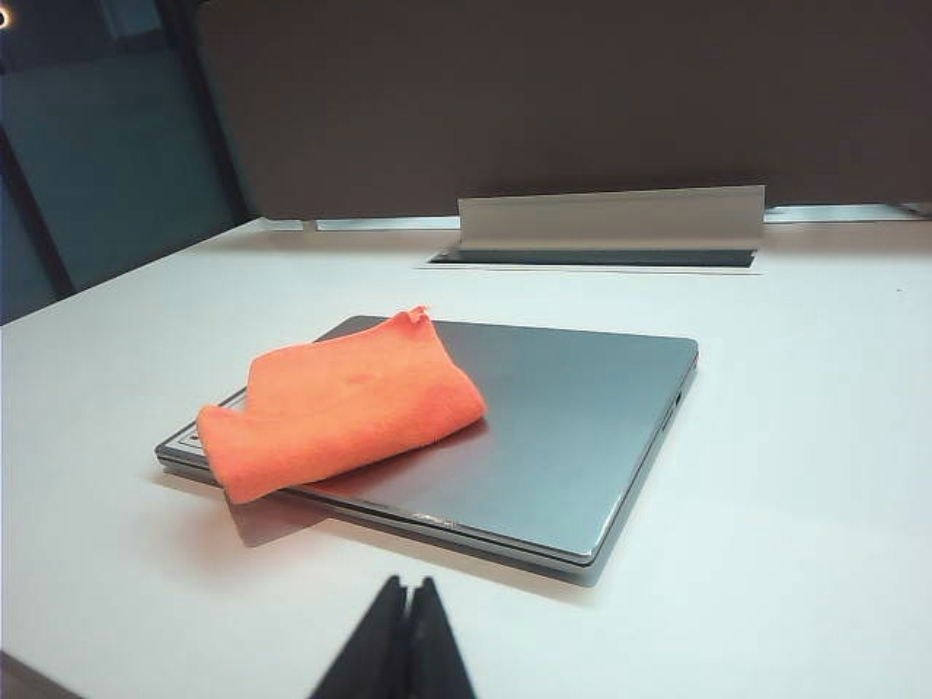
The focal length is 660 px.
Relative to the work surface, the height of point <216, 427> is 6.0 cm.
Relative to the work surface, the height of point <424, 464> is 1.9 cm.
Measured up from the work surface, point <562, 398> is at 2.0 cm.
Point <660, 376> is 2.0 cm above the work surface.
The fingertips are 16.8 cm off the work surface.
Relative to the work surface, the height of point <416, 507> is 1.9 cm.
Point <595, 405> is 1.9 cm above the work surface.
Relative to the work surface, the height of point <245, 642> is 0.0 cm.
